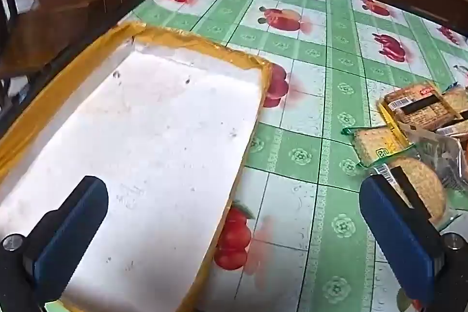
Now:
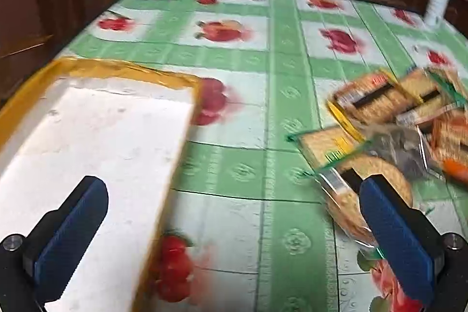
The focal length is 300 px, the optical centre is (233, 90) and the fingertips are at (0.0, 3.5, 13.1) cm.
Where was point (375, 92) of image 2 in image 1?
[421, 102]
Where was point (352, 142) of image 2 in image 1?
[399, 144]
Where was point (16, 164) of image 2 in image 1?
[75, 121]
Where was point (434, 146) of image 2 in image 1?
out of view
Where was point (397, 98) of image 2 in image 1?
[441, 111]
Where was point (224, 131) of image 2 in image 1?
[286, 115]
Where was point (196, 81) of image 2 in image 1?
[265, 64]
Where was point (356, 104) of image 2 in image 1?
[404, 109]
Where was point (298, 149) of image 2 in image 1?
[351, 143]
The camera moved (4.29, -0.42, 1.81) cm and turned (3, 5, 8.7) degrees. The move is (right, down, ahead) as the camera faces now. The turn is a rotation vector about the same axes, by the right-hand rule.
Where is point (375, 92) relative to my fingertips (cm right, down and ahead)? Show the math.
Same point in image 1: (421, 102)
Lens distortion: too large to triangulate
Depth by eye ≈ 32.1 cm
Right of the camera ≈ 16.5 cm
Down from the camera ≈ 0.3 cm
Offset = (right, down, depth) − fingertips = (16.5, 0.3, 32.1) − (0.0, 3.5, 13.1) = (16.5, -3.2, 19.0) cm
Between the fingers? no
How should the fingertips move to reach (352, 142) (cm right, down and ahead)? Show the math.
Same point in image 1: (399, 144)
Lens distortion: too large to triangulate
Depth by eye ≈ 27.5 cm
Right of the camera ≈ 11.8 cm
Down from the camera ≈ 5.1 cm
Offset = (right, down, depth) − fingertips = (11.8, 5.1, 27.5) − (0.0, 3.5, 13.1) = (11.8, 1.6, 14.4) cm
Between the fingers? no
